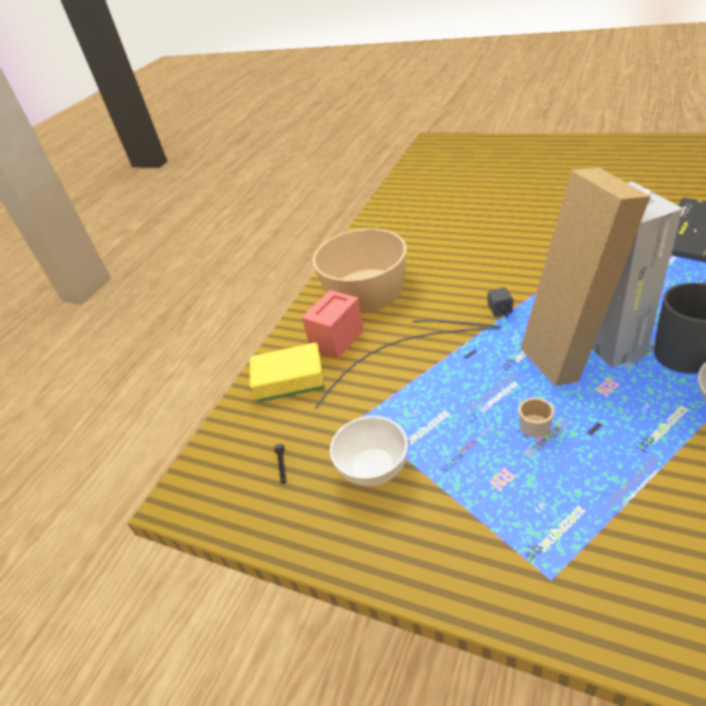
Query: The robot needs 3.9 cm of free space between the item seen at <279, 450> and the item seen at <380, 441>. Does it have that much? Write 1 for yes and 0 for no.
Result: 1
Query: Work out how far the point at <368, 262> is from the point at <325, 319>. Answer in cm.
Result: 22.0 cm
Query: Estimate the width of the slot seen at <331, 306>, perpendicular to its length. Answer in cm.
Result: 2.6 cm
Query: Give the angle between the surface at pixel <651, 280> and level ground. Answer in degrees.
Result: 90°
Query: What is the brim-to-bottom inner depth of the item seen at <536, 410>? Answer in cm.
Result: 2.7 cm
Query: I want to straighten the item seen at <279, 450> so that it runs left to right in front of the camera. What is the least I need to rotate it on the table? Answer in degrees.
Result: 79°
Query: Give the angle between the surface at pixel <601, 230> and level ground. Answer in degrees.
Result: 77°
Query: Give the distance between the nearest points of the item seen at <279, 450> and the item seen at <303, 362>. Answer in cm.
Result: 9.1 cm
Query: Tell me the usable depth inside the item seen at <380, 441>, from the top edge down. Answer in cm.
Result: 3.6 cm
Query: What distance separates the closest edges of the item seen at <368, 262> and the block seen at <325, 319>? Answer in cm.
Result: 1.5 cm
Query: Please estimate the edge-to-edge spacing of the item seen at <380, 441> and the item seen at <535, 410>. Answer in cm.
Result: 13.7 cm
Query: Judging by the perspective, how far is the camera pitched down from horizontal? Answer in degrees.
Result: 41°
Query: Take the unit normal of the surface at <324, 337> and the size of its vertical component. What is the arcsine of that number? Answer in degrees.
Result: 0°
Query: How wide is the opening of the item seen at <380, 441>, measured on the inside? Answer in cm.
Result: 8.5 cm
